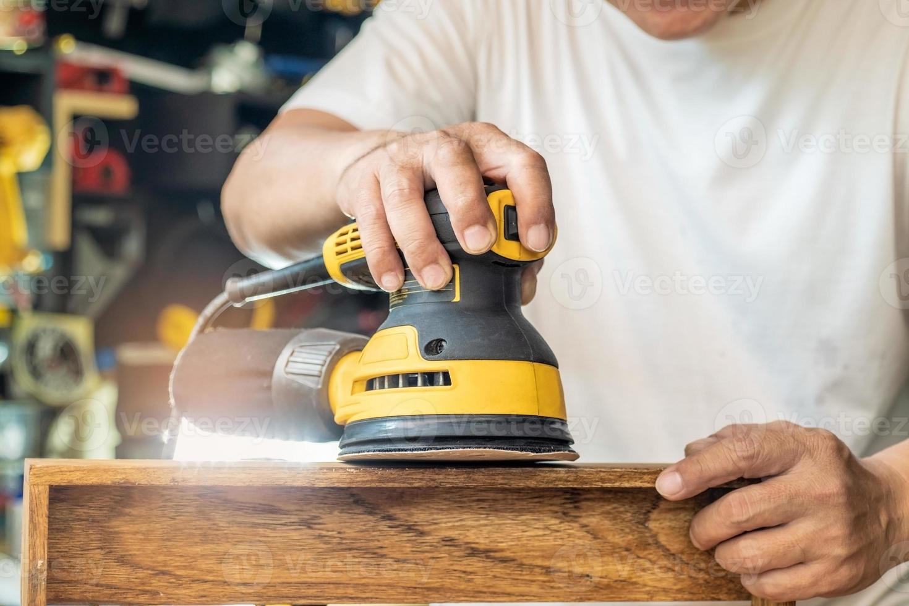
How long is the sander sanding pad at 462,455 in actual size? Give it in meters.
Approximately 0.12 m

